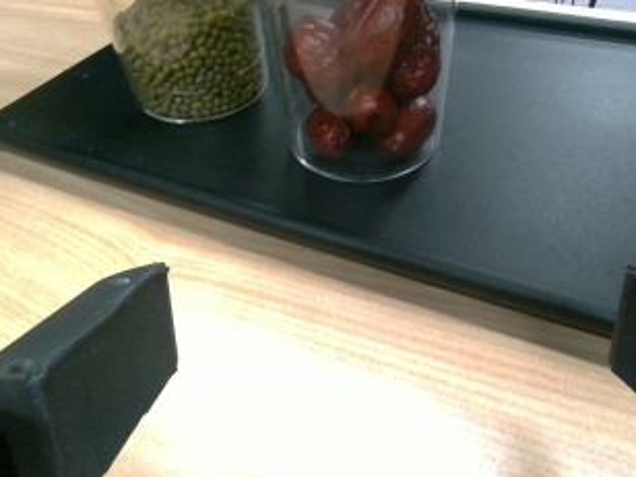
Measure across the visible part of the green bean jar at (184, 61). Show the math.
Actual size ≈ 6.0 cm
Opposite edges: (122, 61), (265, 61)
Size in pixels = 265 - 122 = 143 px
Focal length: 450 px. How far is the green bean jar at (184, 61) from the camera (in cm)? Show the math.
Depth = focal length * actual size / size in pixels = 450 * 6.0 / 143 = 18.9 cm
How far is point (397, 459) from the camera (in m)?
0.12
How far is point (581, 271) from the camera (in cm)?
14.3
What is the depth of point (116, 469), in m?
0.12
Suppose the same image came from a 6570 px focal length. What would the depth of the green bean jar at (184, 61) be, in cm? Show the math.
Depth = focal length * actual size / size in pixels = 6570 * 6.0 / 143 = 275.7 cm
